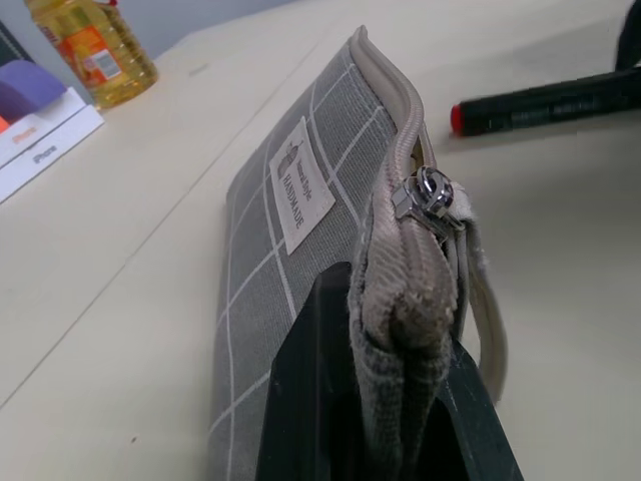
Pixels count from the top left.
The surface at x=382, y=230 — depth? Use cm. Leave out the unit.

6.6

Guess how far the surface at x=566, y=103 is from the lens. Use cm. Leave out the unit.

19.5

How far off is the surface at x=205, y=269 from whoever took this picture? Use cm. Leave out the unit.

21.6

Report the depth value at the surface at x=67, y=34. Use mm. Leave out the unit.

499

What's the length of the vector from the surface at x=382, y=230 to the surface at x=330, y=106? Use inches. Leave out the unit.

3.6

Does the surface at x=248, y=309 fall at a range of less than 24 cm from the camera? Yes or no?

Yes.

